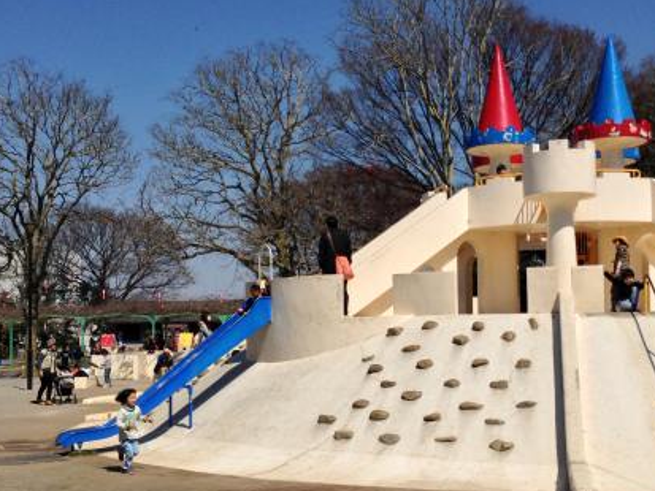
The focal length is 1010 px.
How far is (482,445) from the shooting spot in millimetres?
13631

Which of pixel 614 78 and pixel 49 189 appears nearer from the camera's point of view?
pixel 614 78

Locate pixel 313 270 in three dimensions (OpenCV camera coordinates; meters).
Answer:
(-0.58, 1.01, 41.54)

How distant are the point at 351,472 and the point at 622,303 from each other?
6.03 m

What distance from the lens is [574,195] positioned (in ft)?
59.2

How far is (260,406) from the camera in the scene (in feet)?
55.1

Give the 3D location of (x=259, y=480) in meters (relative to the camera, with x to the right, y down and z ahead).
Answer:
(-0.93, 3.21, 13.72)

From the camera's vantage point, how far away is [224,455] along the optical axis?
15.5m

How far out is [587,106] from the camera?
40.0 metres

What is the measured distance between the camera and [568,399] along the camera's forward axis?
1379 centimetres

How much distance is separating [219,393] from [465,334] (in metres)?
4.98

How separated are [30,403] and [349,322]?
12770 mm

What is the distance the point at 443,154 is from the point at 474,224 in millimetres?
16086

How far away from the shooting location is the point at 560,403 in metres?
14.1

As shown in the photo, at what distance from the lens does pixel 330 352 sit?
1766 centimetres

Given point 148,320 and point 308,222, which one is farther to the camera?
point 148,320

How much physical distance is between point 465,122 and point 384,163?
3.94 meters

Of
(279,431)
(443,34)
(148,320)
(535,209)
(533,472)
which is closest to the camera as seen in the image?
(533,472)

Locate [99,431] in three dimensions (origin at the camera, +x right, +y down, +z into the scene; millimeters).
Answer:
(-3709, 3028, 16403)

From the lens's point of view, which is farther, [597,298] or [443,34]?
[443,34]

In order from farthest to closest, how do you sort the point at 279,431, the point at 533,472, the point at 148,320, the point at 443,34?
the point at 148,320, the point at 443,34, the point at 279,431, the point at 533,472

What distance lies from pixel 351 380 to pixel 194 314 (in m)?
38.8

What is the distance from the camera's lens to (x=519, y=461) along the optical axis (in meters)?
13.1
